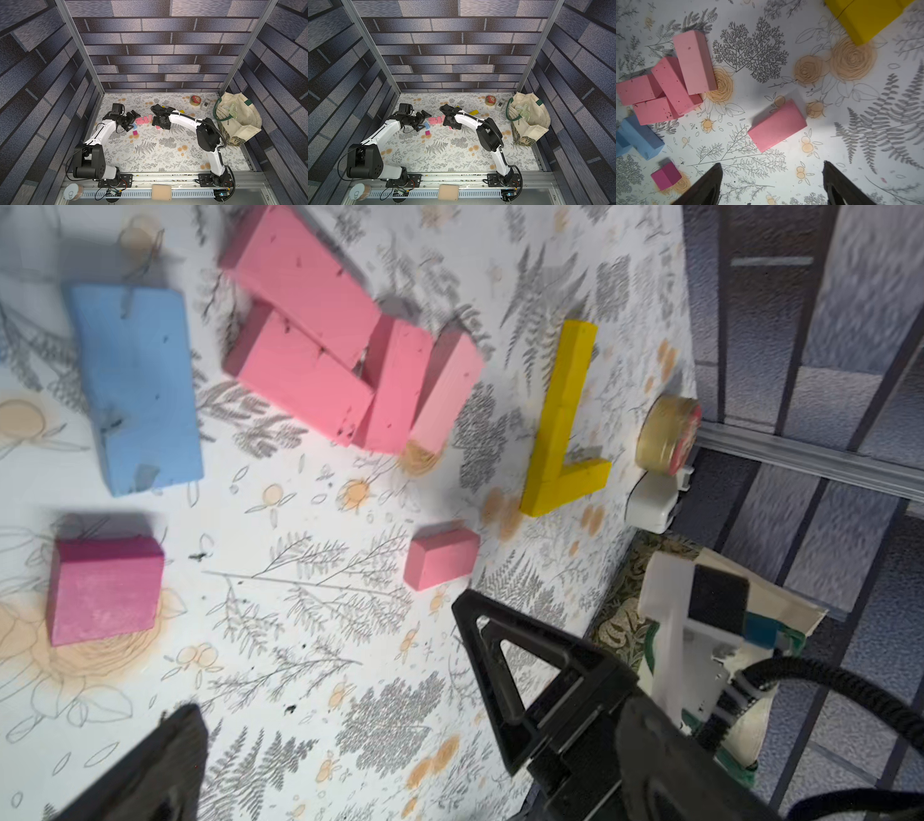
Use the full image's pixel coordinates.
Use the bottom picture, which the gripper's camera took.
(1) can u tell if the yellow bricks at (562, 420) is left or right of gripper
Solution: right
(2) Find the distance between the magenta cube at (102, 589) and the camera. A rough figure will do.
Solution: 14 cm
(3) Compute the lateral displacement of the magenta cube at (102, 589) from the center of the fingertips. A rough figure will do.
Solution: left by 10 cm
